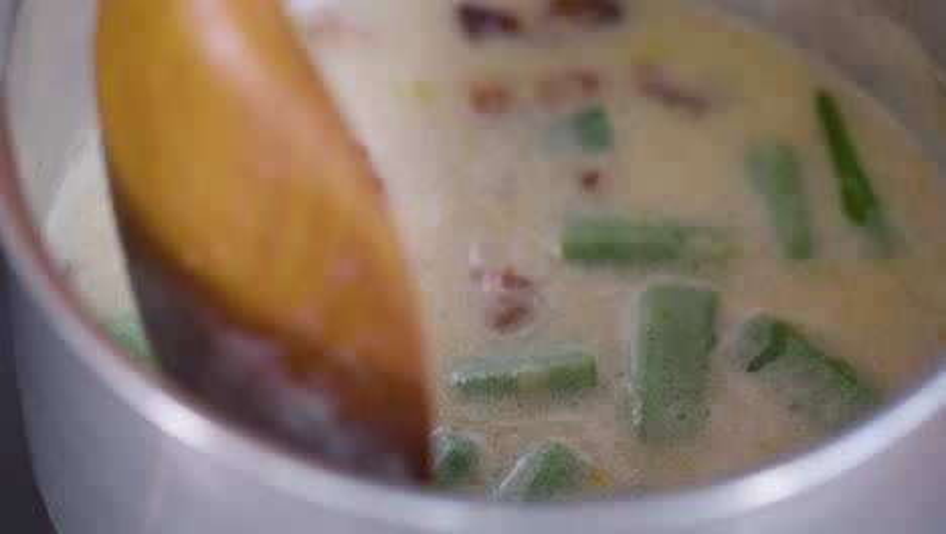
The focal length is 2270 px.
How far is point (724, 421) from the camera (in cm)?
38.8
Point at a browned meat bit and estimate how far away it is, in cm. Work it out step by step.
Position in the image: (672, 92)
Opposite edges: (637, 73), (708, 110)
Size in the image = √((708 - 637)² + (110 - 73)²) = 80 px
True size ≈ 1.6 cm
Distance = focal length · true size / size in the image = 2270 · 1.6 / 80 = 45.4 cm
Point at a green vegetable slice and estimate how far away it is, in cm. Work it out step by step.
Position in the image: (639, 243)
Opposite edges: (560, 239), (730, 247)
Size in the image = √((730 - 560)² + (247 - 239)²) = 170 px
True size ≈ 3.1 cm
Distance = focal length · true size / size in the image = 2270 · 3.1 / 170 = 41.4 cm
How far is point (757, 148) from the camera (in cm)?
44.2
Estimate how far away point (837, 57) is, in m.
0.473
